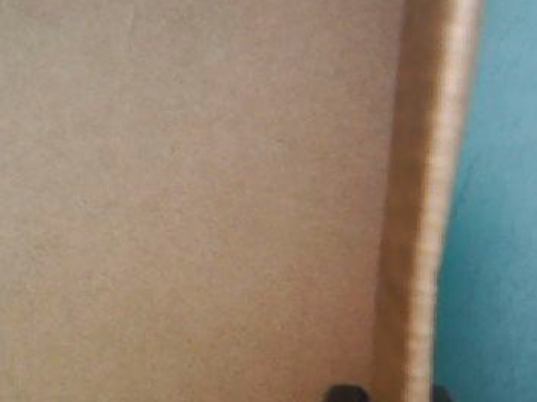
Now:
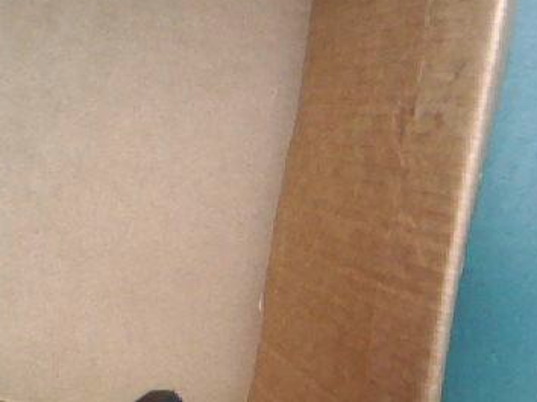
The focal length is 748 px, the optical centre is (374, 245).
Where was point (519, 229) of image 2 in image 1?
out of view
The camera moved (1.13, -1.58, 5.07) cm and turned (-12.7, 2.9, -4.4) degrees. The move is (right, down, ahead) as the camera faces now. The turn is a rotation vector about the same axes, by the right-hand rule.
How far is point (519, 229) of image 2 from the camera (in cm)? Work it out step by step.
In image 1: out of view, so can't triangulate
Depth by eye ≈ 26.2 cm
